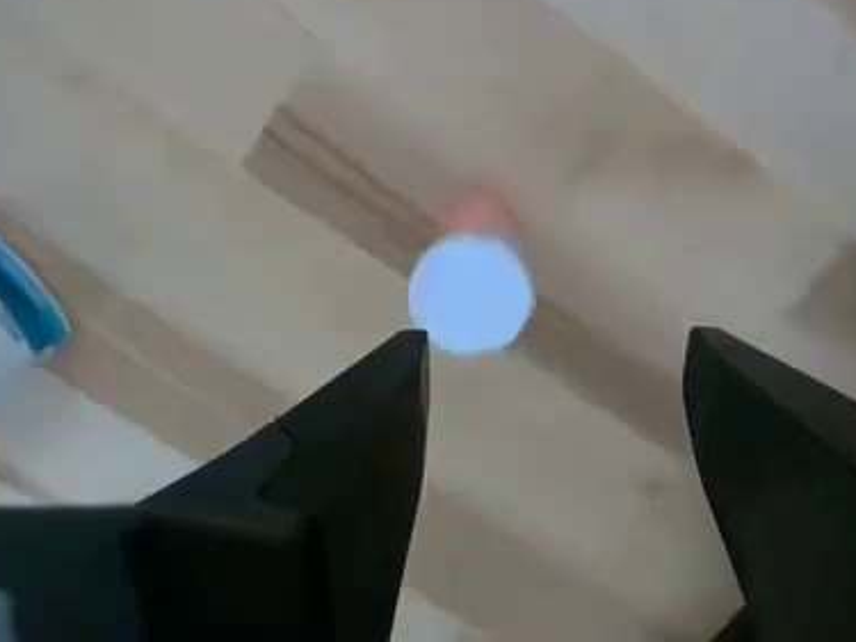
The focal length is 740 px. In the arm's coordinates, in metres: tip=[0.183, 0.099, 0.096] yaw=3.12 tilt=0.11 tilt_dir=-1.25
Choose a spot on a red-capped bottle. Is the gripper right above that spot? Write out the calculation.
Red-capped bottle: at (471, 295)
Spot straight below the gripper: (544, 203)
Gap right in the picture ~ -0.017 m
Gap up in the picture ~ -0.007 m
Picture right, in the arm's axes = (cos(yaw), sin(yaw)) = (cos(3.12), sin(3.12)) = (-1.000, 0.022)
Picture up, in the arm's axes = (-sin(yaw), cos(yaw)) = (-0.022, -1.000)
Move = gap right * picture right + gap up * picture up = -0.017 * (-1.000, 0.022) + (-0.007) * (-0.022, -1.000) = (0.017, 0.007) m
New position = tip + move = (0.183, 0.099) + (0.017, 0.007) = (0.200, 0.106) m
Distance to move = sqrt(0.017**2 + 0.007**2) = 0.018 m
Lined up (within 0.02 m)? 0.018 < 0.02, so yes
